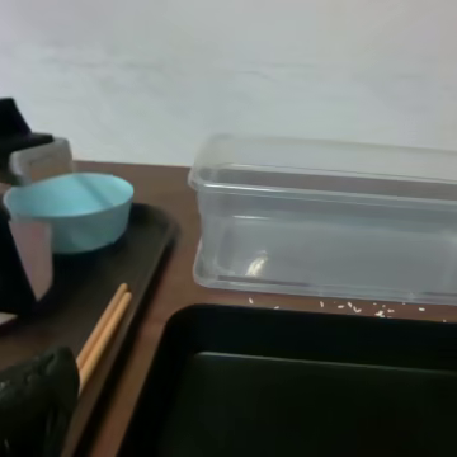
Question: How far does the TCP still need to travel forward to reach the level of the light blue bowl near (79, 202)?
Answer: 34.7 cm

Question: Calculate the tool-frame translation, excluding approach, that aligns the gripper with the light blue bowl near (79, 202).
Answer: left 21.3 cm and down 9.1 cm

